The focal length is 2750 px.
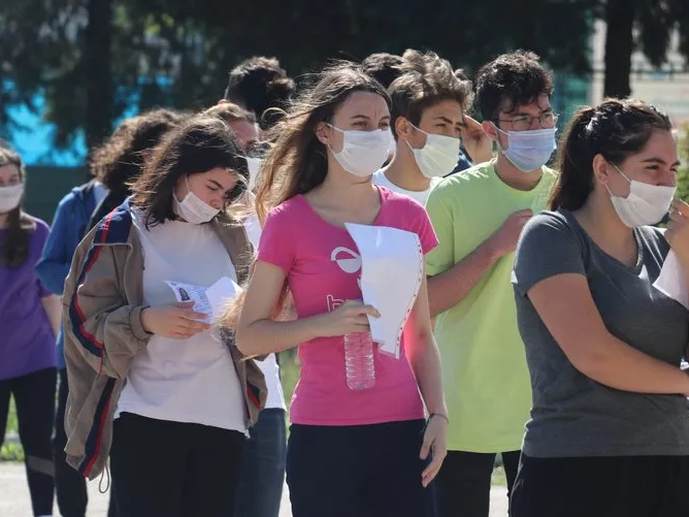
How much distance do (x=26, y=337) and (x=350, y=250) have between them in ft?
22.4

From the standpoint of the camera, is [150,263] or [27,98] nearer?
[150,263]

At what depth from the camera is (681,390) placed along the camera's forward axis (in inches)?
273

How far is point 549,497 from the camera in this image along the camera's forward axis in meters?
7.03

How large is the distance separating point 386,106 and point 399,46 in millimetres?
24005

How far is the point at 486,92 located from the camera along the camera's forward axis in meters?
9.66

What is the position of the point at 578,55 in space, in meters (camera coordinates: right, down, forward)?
(2.76, -2.40, 32.47)

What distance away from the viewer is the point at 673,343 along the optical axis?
7.03m

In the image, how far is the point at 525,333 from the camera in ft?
23.8

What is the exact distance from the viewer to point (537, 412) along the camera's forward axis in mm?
7180

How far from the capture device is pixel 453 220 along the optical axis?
9.46 m

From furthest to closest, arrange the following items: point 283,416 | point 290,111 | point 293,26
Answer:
point 293,26 → point 283,416 → point 290,111

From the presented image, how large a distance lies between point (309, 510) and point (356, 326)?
1.89 ft

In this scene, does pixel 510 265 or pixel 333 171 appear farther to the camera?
pixel 510 265

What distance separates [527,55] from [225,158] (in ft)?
3.81

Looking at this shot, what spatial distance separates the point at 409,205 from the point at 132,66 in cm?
3591

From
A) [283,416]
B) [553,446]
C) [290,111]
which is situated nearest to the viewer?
[553,446]

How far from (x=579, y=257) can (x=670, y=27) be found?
27.4 metres

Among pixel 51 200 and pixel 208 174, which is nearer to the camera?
pixel 208 174

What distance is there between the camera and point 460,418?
9.34 meters

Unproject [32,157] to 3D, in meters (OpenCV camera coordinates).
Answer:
(-5.25, -1.70, 46.21)

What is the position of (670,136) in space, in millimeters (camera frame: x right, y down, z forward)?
(852, -317, 7169)

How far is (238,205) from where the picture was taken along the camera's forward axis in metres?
9.51
